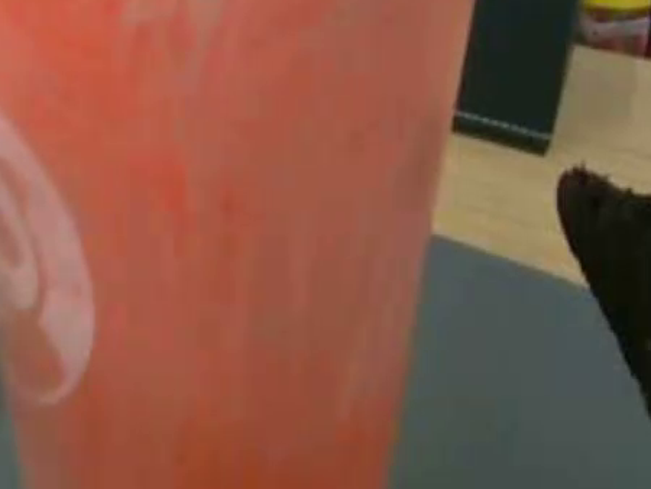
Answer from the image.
Input: How far does point 635,174 lie from the point of view of this shot in cm? Number only.
Output: 37.8
Input: How far from the camera would you say point 619,42 is in cm? Number only.
Output: 68.3
Input: Point 343,48 — depth in cm? Number only.
Output: 6.7
